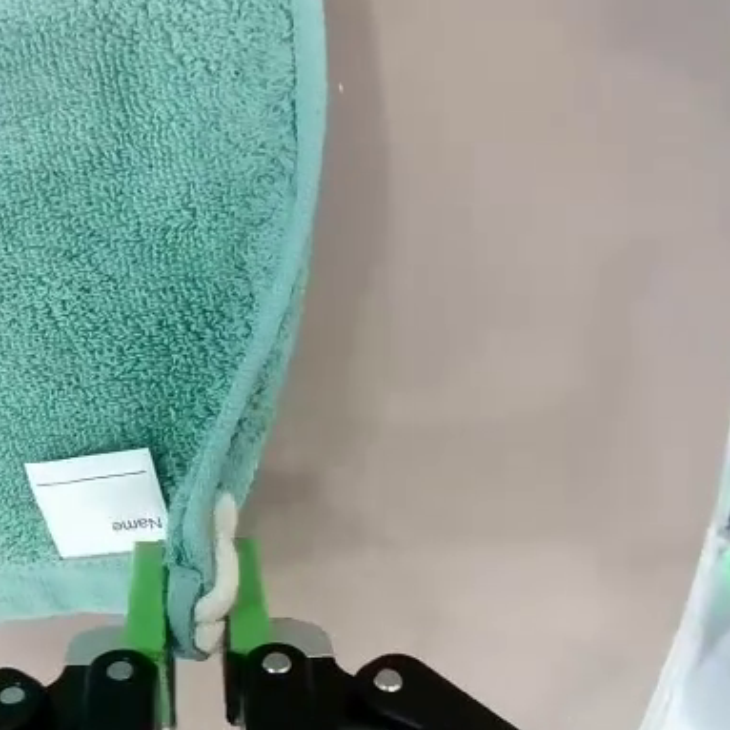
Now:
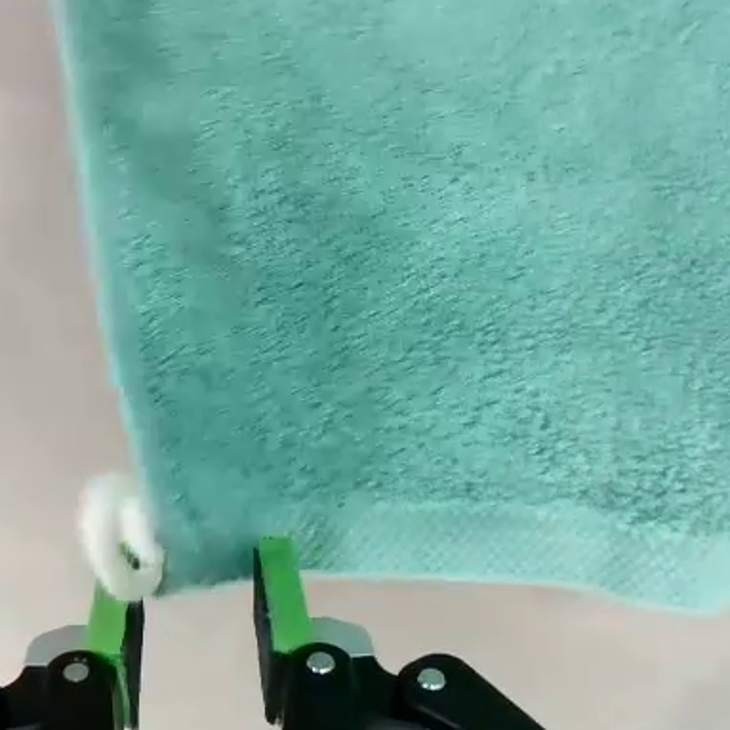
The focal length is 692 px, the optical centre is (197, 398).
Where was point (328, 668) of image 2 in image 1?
on the gripper
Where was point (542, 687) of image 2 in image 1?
out of view
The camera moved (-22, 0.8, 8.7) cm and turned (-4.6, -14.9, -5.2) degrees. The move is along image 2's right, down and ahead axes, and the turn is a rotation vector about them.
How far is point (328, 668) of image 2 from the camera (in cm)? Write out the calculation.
Same point in image 1: it moves with the camera, so can't triangulate
Estimated depth ≈ 10.3 cm
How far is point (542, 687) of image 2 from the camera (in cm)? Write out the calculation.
Same point in image 1: out of view, so can't triangulate
Estimated depth ≈ 17.9 cm
